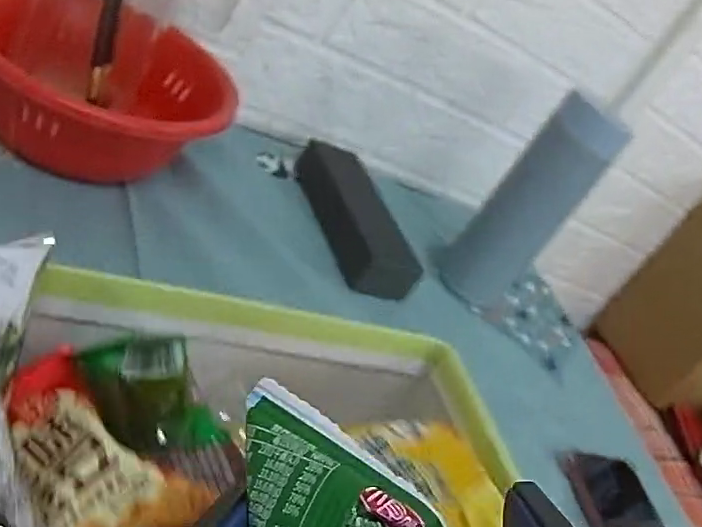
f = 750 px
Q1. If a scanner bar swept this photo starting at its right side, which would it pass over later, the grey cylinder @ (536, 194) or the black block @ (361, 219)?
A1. the black block

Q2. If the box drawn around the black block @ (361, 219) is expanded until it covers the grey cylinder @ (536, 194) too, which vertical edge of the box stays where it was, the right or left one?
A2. left

